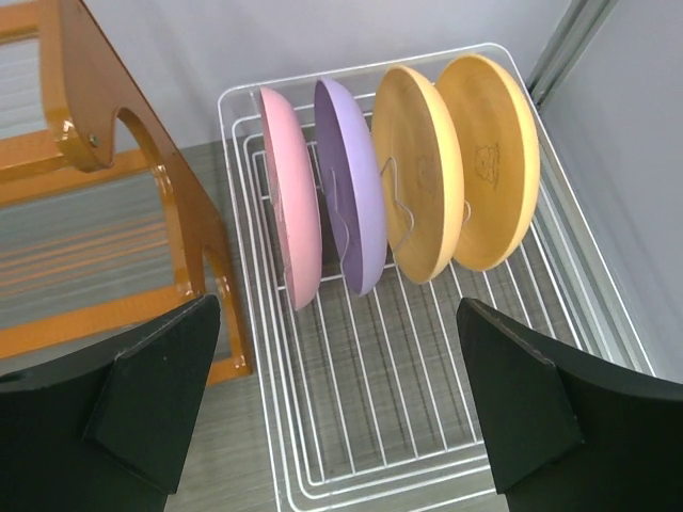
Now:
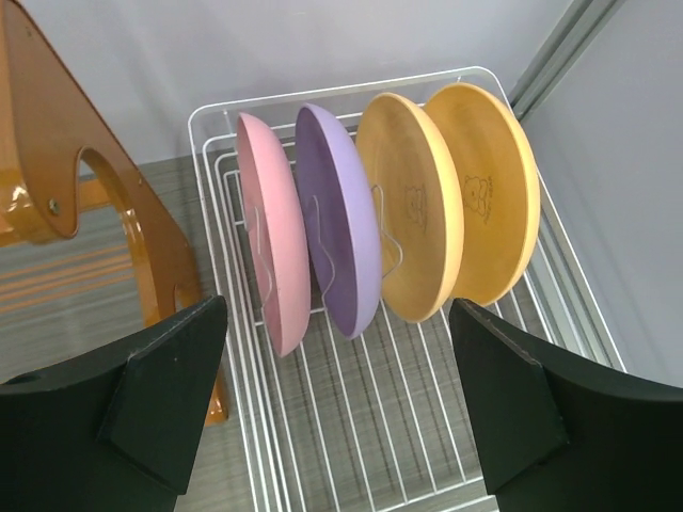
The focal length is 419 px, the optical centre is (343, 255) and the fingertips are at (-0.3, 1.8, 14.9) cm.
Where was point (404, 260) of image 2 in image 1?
[416, 227]
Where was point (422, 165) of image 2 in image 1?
[428, 135]
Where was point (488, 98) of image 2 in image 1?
[492, 67]
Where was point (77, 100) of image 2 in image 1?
[117, 68]
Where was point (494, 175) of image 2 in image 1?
[501, 142]
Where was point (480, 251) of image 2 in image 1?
[489, 216]
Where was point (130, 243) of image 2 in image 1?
[162, 196]
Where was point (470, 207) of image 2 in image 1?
[480, 175]
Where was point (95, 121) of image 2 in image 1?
[131, 87]
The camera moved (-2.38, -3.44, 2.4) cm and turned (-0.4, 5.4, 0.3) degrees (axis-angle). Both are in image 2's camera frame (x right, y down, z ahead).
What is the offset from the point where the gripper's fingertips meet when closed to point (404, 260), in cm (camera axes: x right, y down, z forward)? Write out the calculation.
Same point in image 1: (416, 227)
Lens distortion: small
Corrected for the turn = (416, 227) rotated by (0.4, -5.4, -0.3) degrees = (376, 224)
Parallax in y = 224 − 260 = -36 px
Pixels from centre = 224 − 255 = -31 px
Depth = (focal length × move down − pixels from centre × move ahead) / parallax = (419 × (-3.44) − (-31) × 2.4) / (-36) = (-1441.36 − (-74.4)) / (-36) = -1366.96 / (-36) = 38.0 cm
Right of the camera = (x − centre x) × depth / focal length = (404 − 343) × 38.0 / 419 = 5.5 cm
Down from the camera = (y − centre y) × depth / focal length = (260 − 255) × 38.0 / 419 = 0.5 cm
Offset = (right, down, depth) − fingertips = (5.5, 0.5, 38.0) − (-0.3, 1.8, 14.9) = (5.8, -1.3, 23.1) cm
Between the fingers? no
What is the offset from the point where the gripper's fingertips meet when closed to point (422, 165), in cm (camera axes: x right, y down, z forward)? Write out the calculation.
Same point in image 1: (428, 135)
Lens distortion: small
Corrected for the turn = (428, 135) rotated by (0.4, -5.4, -0.3) degrees = (387, 133)
Parallax in x = 387 − 422 = -35 px
Pixels from centre = 387 − 343 = 44 px
Depth = (focal length × move right − pixels from centre × move ahead) / parallax = (419 × (-2.38) − 44 × 2.4) / (-35) = (-997.22 − 105.6) / (-35) = -1102.82 / (-35) = 31.5 cm
Right of the camera = (x − centre x) × depth / focal length = (422 − 343) × 31.5 / 419 = 5.9 cm
Down from the camera = (y − centre y) × depth / focal length = (165 − 255) × 31.5 / 419 = -6.8 cm
Offset = (right, down, depth) − fingertips = (5.9, -6.8, 31.5) − (-0.3, 1.8, 14.9) = (6.2, -8.6, 16.6) cm
Between the fingers? no
